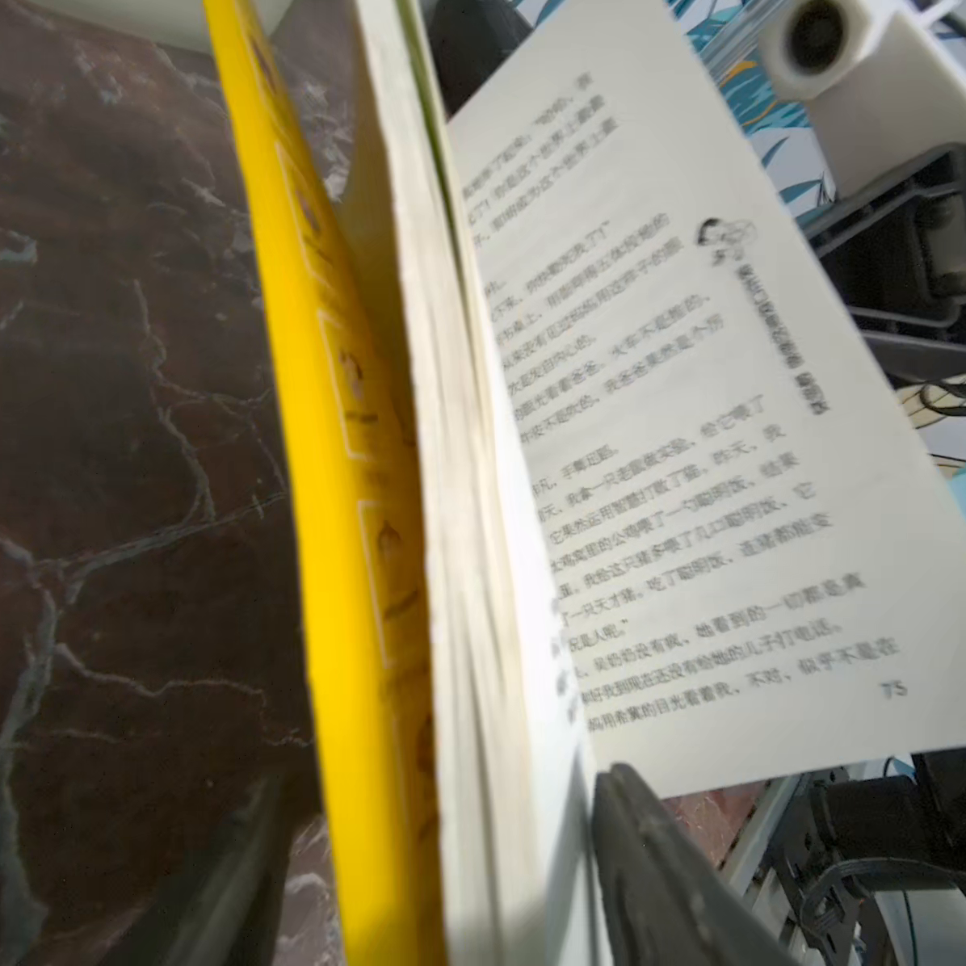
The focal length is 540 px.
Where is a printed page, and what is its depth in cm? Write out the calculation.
Pixel: (794, 624)
Opposite edges: (471, 101), (851, 760)
Size in the image = √((851 - 471)² + (760 - 101)²) = 761 px
Real size ≈ 21.0 cm
Depth = focal length × real size / size in the image = 540 × 21.0 / 761 = 14.9 cm
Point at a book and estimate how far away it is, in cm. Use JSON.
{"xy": [638, 547], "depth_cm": 16.2}
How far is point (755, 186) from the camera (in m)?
0.150
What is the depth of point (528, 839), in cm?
7.0
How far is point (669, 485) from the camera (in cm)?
15.6
